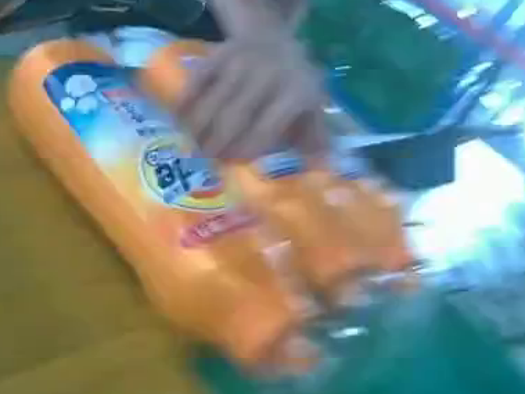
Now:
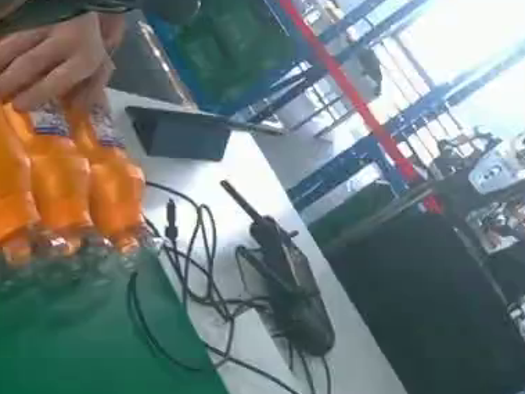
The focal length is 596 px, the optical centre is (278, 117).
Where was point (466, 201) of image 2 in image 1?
out of view
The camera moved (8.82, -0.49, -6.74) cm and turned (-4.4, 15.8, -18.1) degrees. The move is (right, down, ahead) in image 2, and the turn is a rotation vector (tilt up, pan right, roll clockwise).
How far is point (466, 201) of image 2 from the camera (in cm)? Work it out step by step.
In image 1: out of view, so can't triangulate
Depth ≈ 349.8 cm
